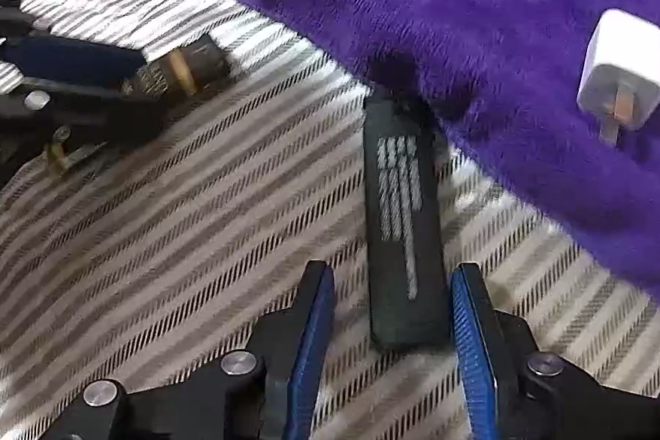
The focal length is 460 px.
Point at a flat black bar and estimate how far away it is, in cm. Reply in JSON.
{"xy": [403, 219], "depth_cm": 12.7}
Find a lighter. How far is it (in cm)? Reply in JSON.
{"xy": [192, 68], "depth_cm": 15.4}
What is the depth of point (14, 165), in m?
0.09
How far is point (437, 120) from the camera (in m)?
0.14
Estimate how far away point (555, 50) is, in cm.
16.8
